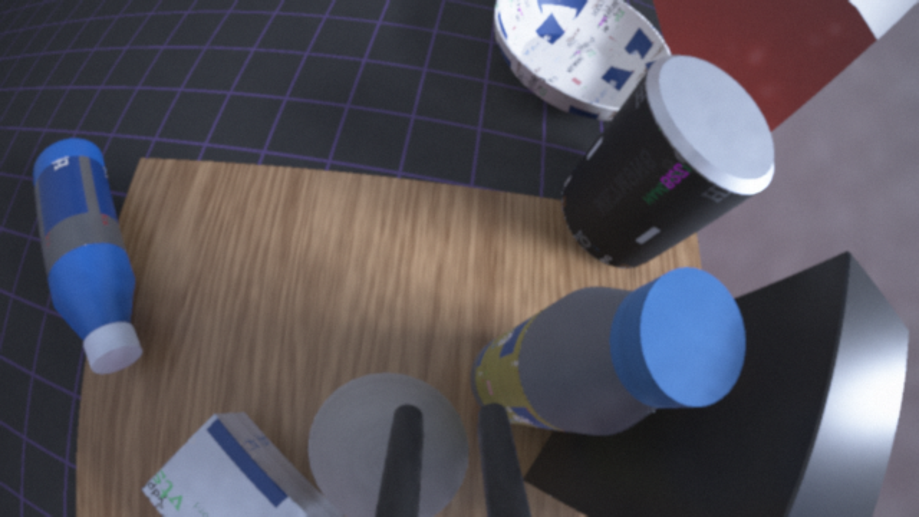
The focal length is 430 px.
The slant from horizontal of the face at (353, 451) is 23 deg.
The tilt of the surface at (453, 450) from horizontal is 48 deg.
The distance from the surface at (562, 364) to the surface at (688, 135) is 4.1 inches.
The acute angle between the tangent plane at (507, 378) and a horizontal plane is 90 deg.
